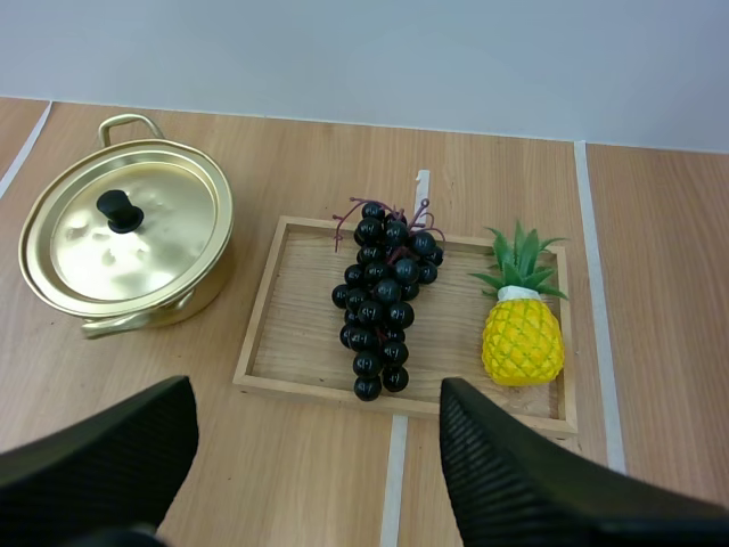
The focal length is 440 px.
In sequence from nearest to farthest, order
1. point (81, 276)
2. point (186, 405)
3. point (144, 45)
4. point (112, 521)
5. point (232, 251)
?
point (112, 521) < point (186, 405) < point (81, 276) < point (232, 251) < point (144, 45)

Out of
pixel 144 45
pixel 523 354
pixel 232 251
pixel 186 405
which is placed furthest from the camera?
pixel 144 45

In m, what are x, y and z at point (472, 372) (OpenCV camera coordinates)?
(0.085, 0.076, 0.356)

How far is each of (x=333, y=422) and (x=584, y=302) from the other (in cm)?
24.2

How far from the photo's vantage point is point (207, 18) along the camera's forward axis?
405 mm

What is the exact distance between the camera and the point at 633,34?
0.364m

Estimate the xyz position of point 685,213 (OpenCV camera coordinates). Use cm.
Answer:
(31.2, -6.3, 42.8)

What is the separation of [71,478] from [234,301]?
0.340 m

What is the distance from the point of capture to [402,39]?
397 millimetres

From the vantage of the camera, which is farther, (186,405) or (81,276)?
(81,276)

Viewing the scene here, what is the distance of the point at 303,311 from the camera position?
385 mm

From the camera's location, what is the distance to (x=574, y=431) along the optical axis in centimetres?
31.8

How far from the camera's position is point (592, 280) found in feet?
1.308

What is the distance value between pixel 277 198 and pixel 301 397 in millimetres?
206

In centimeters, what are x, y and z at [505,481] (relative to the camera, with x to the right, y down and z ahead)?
(2.3, 3.4, 7.4)

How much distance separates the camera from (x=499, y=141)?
478mm

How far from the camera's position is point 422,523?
12.40 inches

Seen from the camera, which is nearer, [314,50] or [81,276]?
[81,276]

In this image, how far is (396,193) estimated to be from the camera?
0.450m

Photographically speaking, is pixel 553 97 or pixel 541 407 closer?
pixel 541 407

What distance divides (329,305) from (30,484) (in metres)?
0.324

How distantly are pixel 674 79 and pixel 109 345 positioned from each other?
1.831 feet

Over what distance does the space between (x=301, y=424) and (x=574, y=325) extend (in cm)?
24.5
